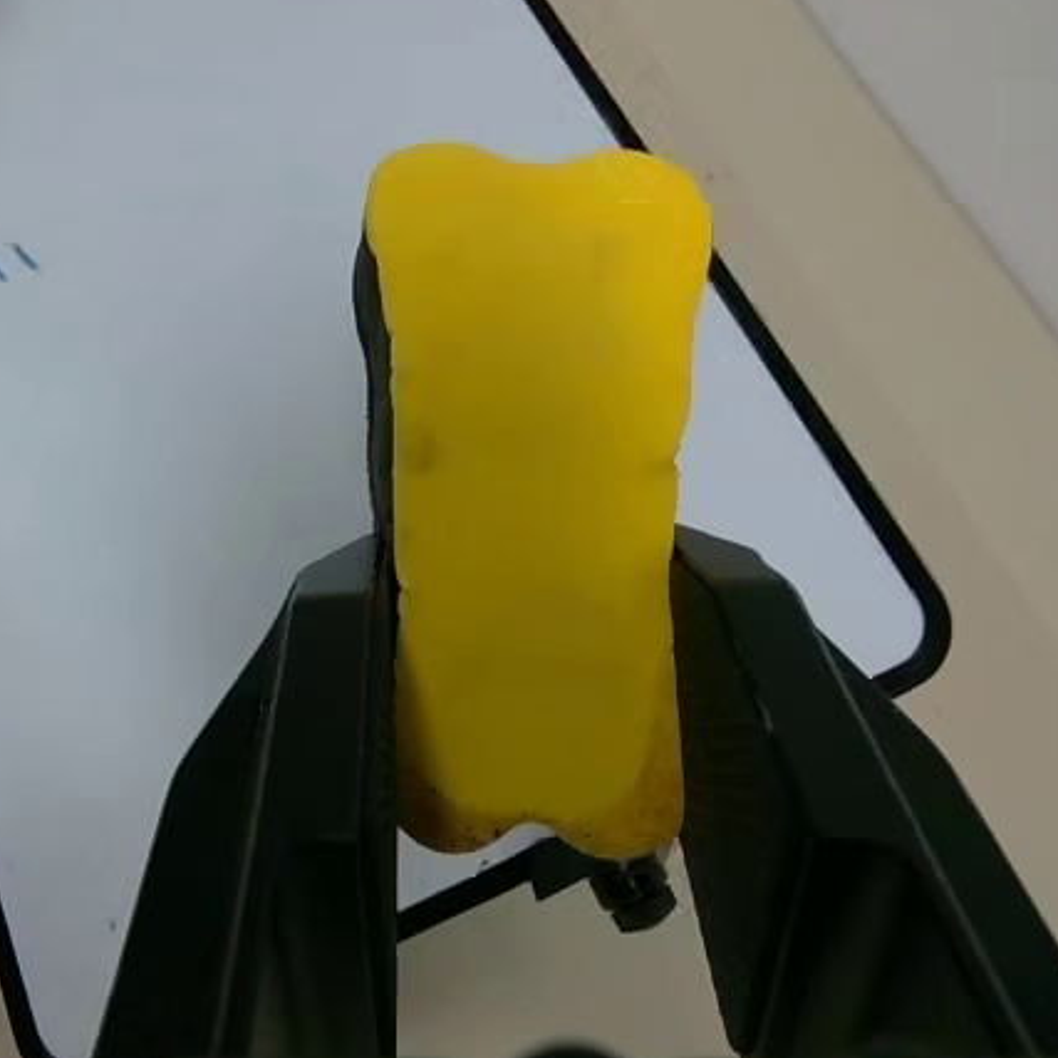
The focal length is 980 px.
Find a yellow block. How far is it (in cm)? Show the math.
Position in the image: (538, 283)
Opposite edges: (520, 821), (540, 167)
Apparent size = √((540 − 520)² + (821 − 167)²) = 654 px
True size ≈ 5.9 cm
Distance from the camera = focal length × true size / apparent size = 980 × 5.9 / 654 = 8.8 cm
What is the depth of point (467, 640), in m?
0.083
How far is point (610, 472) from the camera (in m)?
0.087
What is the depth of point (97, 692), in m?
0.213
